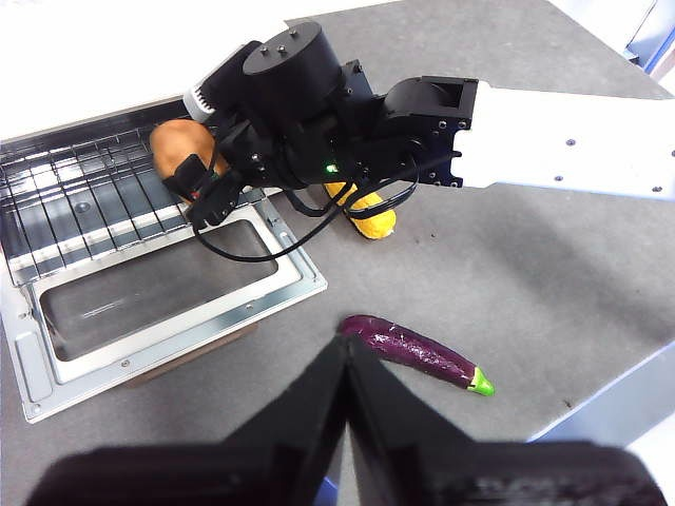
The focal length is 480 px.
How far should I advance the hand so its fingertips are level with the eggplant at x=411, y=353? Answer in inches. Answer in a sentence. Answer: The forward offset of the eggplant at x=411, y=353 from the gripper's fingertips along the approach axis is 12.5 inches.
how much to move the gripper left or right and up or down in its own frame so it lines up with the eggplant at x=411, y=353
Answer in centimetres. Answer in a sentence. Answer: The in-plane displacement from the gripper axis to the eggplant at x=411, y=353 amounts to 6.6 centimetres to the right and 19.6 centimetres down.
